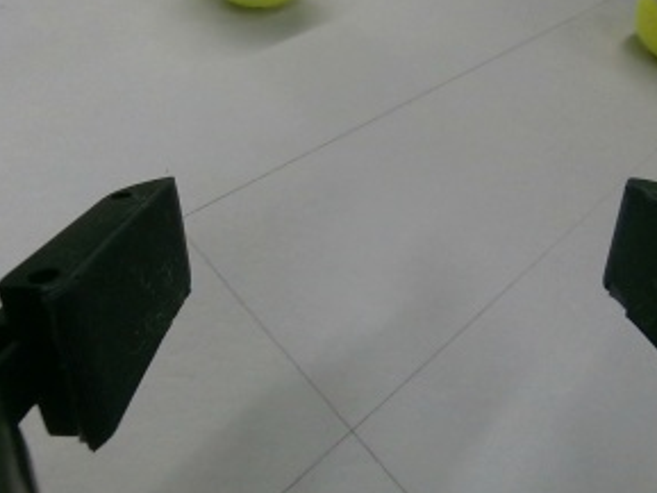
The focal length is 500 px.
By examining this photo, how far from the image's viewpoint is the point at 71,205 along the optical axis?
172 mm

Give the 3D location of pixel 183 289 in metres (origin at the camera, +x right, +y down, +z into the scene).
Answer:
(-0.028, 0.008, 0.099)

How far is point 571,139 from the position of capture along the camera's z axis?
218 mm

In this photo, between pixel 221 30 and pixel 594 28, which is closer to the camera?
pixel 221 30

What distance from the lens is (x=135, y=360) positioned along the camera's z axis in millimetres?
81

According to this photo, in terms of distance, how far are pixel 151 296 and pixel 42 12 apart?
0.224 m

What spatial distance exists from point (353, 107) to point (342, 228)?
0.226 ft

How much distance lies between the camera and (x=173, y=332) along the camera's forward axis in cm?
14.7

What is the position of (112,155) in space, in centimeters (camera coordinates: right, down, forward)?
(-7.9, -3.4, 18.8)

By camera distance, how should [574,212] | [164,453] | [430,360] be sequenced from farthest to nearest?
[574,212]
[430,360]
[164,453]

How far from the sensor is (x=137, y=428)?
5.11 inches

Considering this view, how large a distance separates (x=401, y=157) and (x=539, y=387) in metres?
0.103

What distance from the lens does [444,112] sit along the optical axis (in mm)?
222

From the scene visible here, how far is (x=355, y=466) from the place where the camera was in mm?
128

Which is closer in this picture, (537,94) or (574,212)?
(574,212)

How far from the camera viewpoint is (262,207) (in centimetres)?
17.8

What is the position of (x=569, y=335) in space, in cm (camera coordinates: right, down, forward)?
(7.9, 2.9, 15.7)

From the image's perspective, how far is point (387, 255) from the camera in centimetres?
17.0

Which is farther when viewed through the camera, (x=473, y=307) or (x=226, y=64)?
(x=226, y=64)

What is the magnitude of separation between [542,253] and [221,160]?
0.125m

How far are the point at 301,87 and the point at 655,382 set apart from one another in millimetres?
180

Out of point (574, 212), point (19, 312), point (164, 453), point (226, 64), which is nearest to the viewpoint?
point (19, 312)

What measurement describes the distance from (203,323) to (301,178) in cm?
6.8
